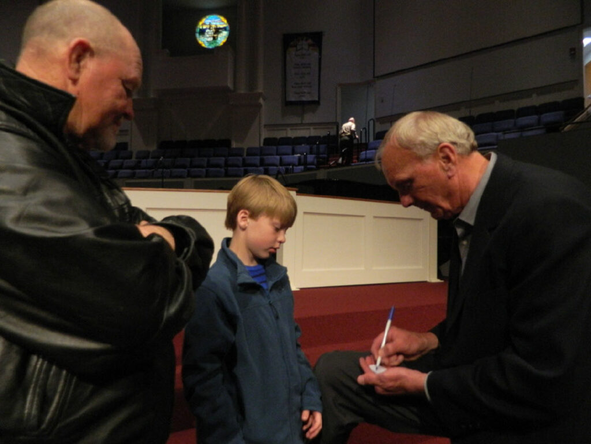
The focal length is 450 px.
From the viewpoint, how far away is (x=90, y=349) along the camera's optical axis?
68cm

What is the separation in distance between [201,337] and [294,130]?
11.6m

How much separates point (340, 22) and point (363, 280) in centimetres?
967

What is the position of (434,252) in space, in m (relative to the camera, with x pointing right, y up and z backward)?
(1.64, -0.36, -5.29)

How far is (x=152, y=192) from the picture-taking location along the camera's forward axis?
146 inches

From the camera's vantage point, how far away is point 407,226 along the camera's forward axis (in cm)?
504

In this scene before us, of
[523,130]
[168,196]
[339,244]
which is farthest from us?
[523,130]

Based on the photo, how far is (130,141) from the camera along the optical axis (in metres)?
12.8

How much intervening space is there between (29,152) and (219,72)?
1210cm

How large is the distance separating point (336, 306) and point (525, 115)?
7111 mm

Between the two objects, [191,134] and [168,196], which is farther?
[191,134]

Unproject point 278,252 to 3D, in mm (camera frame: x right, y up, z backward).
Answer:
(-155, -281, -4066)

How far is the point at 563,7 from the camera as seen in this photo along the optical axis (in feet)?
29.0

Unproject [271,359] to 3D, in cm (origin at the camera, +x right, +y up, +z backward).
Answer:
(-8, -44, -143)

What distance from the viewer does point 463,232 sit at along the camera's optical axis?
4.58 feet

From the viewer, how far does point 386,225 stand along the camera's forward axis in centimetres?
487

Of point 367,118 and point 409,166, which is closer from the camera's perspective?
point 409,166

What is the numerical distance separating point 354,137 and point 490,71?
10.9 ft

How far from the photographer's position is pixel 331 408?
151 cm

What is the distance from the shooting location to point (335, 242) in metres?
4.46

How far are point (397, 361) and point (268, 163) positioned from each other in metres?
8.83

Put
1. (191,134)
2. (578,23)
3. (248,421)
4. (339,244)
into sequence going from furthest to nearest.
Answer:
(191,134)
(578,23)
(339,244)
(248,421)

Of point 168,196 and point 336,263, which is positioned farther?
point 336,263
